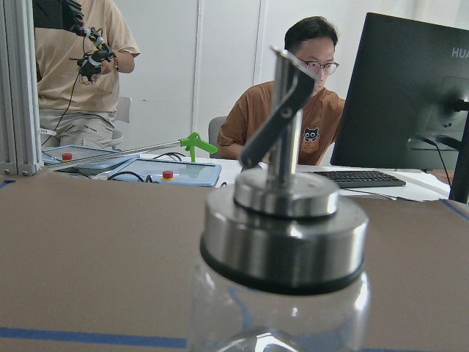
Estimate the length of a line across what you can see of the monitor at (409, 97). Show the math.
Physical size ≈ 31.4 cm
Edges: (398, 168), (422, 22)
Size in the image = √((422 - 398)² + (168 - 22)²) = 148 px
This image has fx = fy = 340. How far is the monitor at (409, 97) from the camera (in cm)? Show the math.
Distance from the camera = focal length · physical size / size in the image = 340 · 31.4 / 148 = 72.1 cm
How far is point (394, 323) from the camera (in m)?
0.310
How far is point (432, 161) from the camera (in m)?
0.824
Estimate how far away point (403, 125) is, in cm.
75.8
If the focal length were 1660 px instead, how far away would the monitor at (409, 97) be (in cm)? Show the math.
Distance from the camera = focal length · physical size / size in the image = 1660 · 31.4 / 148 = 352.2 cm
